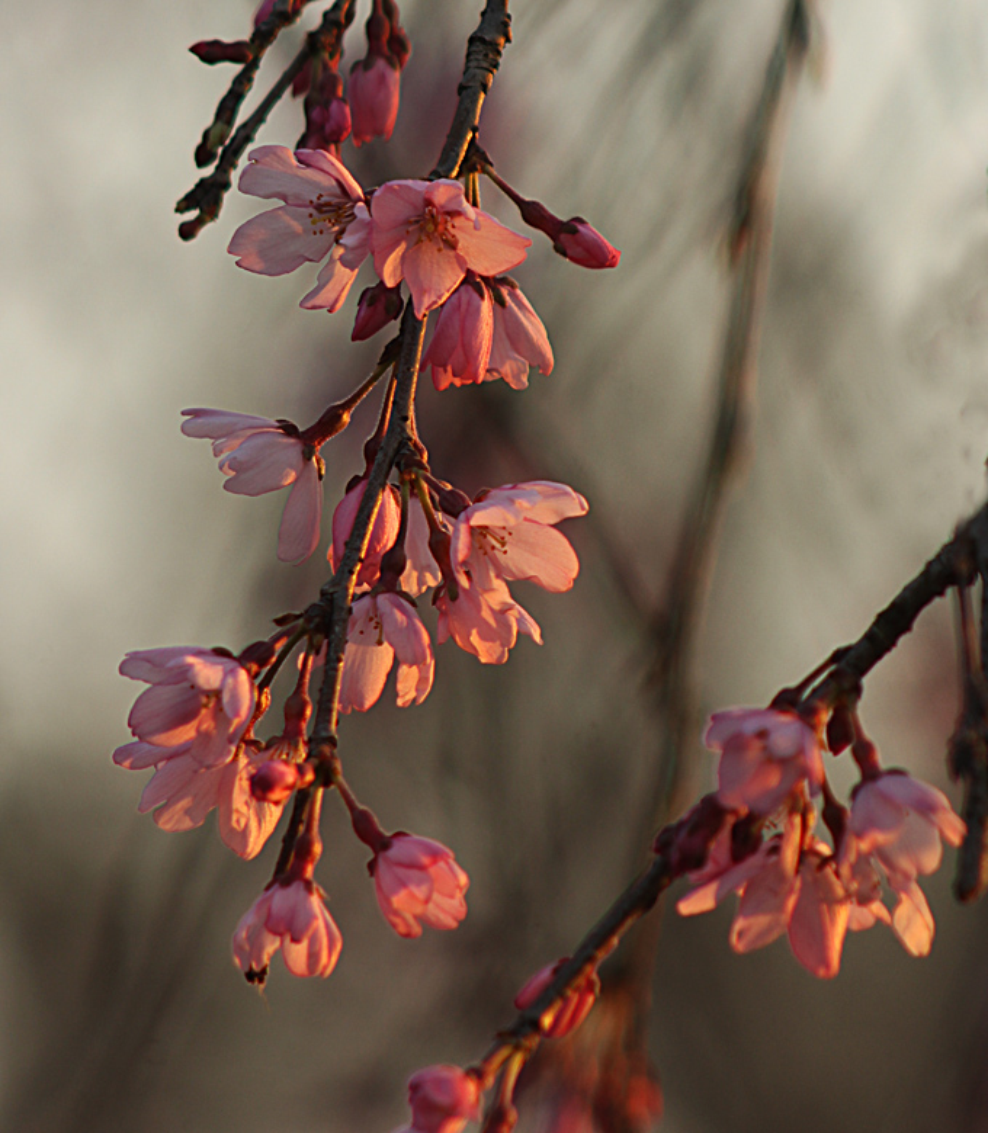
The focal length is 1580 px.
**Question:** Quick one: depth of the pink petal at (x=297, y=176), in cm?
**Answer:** 23 centimetres.

